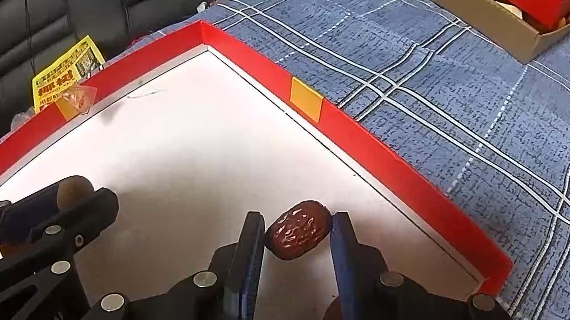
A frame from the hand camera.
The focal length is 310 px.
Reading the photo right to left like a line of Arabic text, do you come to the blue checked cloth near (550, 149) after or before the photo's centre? before
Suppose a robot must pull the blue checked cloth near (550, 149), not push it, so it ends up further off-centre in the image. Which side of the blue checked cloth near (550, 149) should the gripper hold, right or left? right
